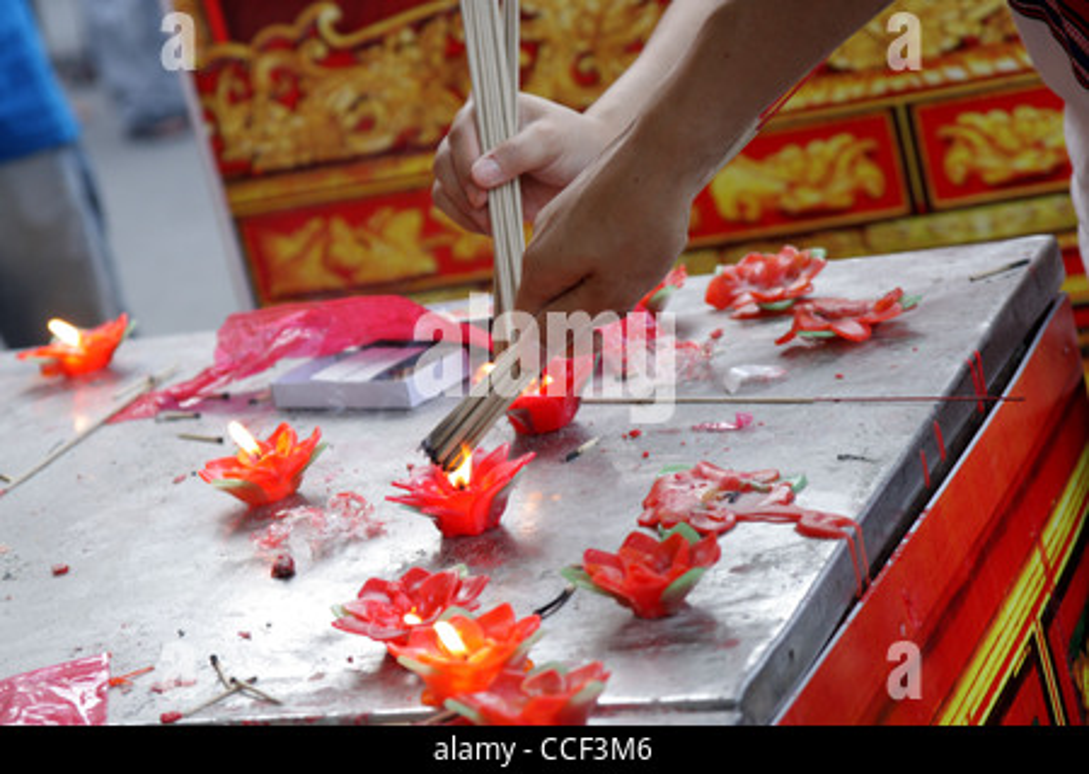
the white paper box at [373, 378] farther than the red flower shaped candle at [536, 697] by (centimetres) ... 40.1
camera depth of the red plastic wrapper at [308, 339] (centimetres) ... 146.5
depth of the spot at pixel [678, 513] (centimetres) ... 108.6
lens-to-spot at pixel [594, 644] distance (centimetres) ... 100.2
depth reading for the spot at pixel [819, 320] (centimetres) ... 130.4
